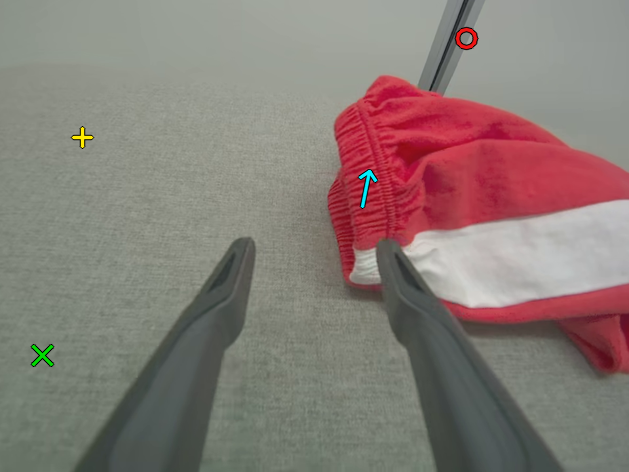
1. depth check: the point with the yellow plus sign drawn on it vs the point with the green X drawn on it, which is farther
Looks like the point with the yellow plus sign drawn on it.
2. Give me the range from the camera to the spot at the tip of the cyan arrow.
The camera is 141 millimetres from the spot at the tip of the cyan arrow.
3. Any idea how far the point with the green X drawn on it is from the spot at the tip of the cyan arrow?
approx 148 millimetres
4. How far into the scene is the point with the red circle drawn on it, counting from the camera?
I'd say 592 millimetres.
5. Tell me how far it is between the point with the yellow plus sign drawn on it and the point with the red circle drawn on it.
Best guess: 665 millimetres.
